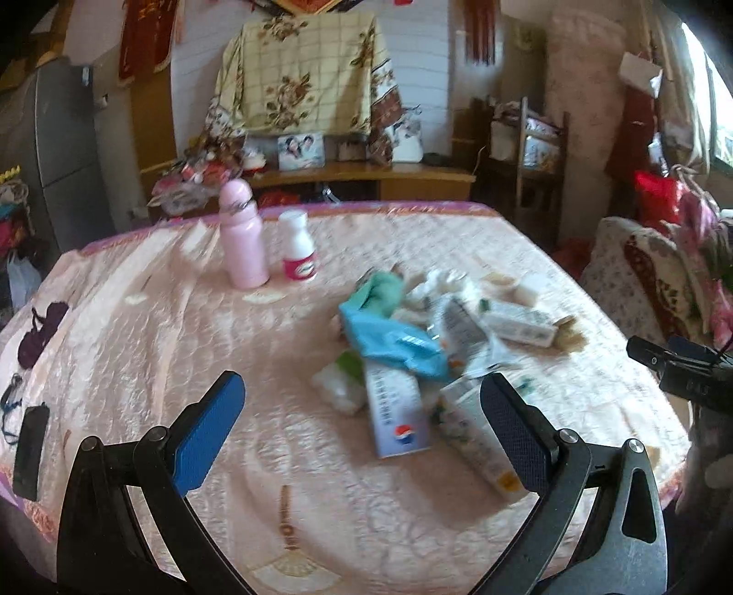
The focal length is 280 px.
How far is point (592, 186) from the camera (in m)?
1.183
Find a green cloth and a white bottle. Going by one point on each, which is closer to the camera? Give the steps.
Green cloth: pixel (380, 296), depth ≈ 33.8 cm
White bottle: pixel (298, 248), depth ≈ 39.5 cm
Comparison: 33.8 < 39.5
Closer to the camera: green cloth
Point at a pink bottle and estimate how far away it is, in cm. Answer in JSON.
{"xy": [245, 261], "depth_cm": 39.1}
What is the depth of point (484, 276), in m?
0.450
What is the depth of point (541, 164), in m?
1.211
